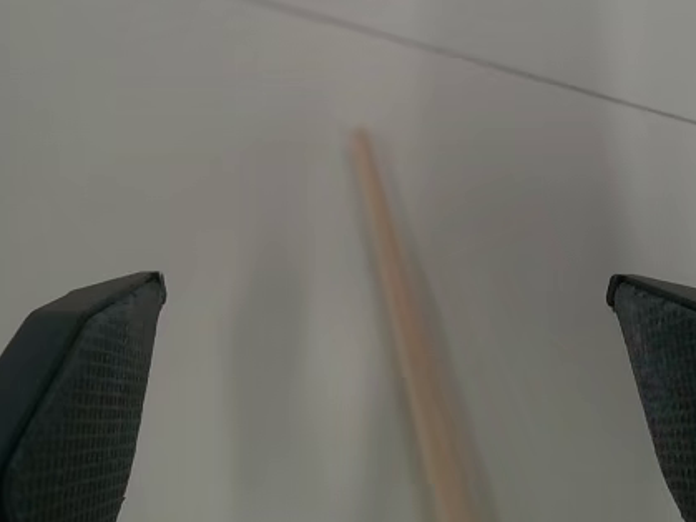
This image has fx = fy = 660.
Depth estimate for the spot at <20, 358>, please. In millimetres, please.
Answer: 67
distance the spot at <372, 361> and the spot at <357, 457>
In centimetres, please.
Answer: 2.3
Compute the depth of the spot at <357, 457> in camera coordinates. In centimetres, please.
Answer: 15.0
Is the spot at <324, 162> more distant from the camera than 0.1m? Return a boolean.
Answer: true
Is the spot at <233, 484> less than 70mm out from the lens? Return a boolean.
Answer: false
